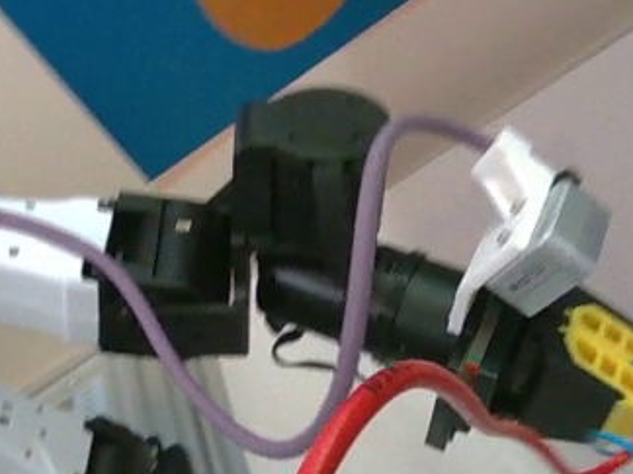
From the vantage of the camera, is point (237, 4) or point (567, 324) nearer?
point (567, 324)

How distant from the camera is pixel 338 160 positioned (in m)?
0.33

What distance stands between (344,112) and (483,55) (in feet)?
1.68

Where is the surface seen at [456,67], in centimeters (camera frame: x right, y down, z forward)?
(14.3, -17.5, 81.3)

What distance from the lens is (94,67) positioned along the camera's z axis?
2.279 feet

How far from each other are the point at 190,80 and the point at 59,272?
402 millimetres

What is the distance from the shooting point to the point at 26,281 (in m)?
0.36

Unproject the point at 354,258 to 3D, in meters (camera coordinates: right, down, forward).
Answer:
(0.016, 0.010, 0.340)

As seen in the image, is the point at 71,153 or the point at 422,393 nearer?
the point at 422,393

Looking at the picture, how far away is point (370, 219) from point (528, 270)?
2.72 inches

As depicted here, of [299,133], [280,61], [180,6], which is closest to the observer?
[299,133]

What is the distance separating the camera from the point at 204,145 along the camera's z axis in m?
0.77

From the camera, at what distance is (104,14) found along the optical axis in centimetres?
67.4

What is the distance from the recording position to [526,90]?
2.810 ft

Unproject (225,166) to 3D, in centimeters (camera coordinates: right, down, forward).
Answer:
(-9.4, -7.2, 79.0)

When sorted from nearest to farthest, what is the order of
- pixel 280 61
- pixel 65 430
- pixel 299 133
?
pixel 299 133 → pixel 65 430 → pixel 280 61

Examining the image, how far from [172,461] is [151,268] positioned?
335 millimetres

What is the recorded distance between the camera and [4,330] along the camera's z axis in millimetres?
809

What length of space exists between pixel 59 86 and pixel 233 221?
1.343 feet

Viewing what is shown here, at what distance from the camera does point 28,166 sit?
0.72 metres

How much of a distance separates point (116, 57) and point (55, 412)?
13.41 inches

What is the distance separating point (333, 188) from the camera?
13.00 inches

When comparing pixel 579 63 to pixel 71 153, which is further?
pixel 579 63
